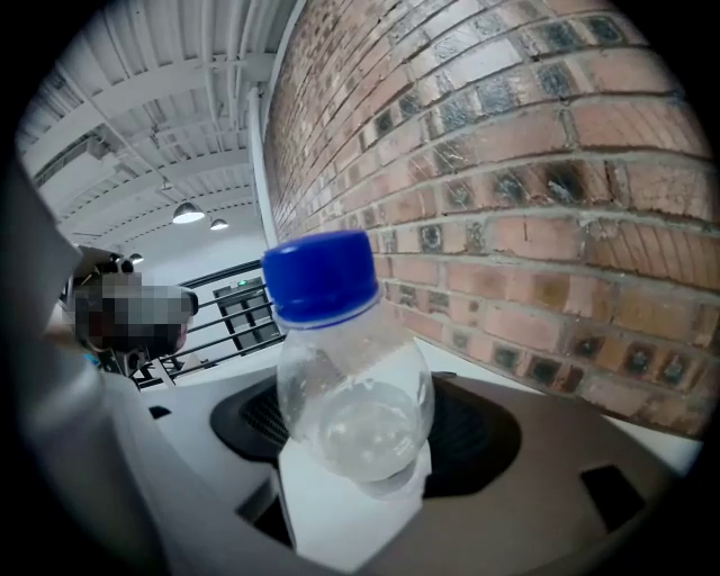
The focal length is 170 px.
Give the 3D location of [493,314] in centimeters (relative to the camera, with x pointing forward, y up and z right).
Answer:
(21.6, -4.6, 20.0)

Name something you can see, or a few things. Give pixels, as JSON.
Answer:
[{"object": "white ribbed ceiling", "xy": [146, 100]}]

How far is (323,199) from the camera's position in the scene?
597 millimetres

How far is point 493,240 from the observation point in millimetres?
191

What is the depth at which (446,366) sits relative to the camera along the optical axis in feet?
0.917

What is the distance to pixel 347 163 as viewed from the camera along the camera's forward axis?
1.338 feet

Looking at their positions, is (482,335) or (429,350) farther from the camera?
(429,350)

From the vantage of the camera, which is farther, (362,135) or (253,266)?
(253,266)

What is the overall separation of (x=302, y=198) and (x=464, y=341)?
36.62 inches

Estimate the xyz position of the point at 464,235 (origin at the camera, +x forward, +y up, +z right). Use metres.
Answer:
(0.226, 0.072, 0.154)

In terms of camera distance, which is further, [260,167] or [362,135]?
[260,167]

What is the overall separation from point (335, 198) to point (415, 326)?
1.480ft

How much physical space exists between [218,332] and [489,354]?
22.124ft

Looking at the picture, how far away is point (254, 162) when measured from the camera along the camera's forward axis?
3.473ft

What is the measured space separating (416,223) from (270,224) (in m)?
1.286

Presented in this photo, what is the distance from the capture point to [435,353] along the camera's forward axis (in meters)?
0.315

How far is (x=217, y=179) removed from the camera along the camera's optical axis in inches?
119.61

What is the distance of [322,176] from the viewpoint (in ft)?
1.799
